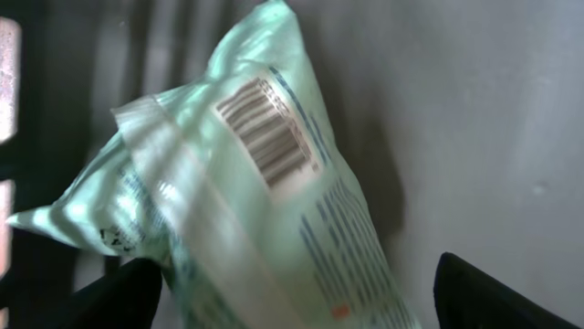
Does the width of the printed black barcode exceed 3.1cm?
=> no
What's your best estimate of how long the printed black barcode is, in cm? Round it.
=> around 3cm
